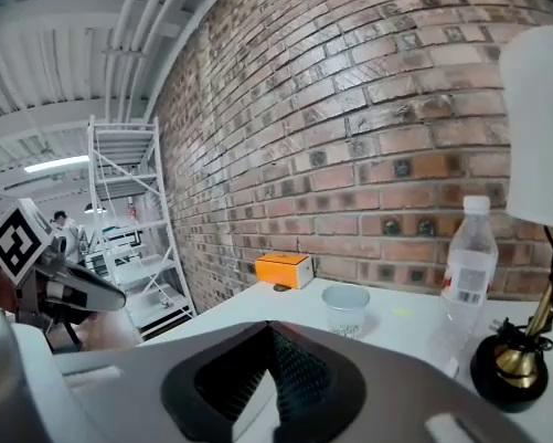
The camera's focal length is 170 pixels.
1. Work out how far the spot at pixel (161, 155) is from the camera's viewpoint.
around 52.7 in
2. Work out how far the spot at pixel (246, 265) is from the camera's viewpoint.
around 28.5 in
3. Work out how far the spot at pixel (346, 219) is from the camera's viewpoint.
around 16.3 in
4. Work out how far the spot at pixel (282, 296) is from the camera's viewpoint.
around 16.2 in
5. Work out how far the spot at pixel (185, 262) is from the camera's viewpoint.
around 51.3 in
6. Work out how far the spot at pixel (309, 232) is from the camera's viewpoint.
around 19.3 in
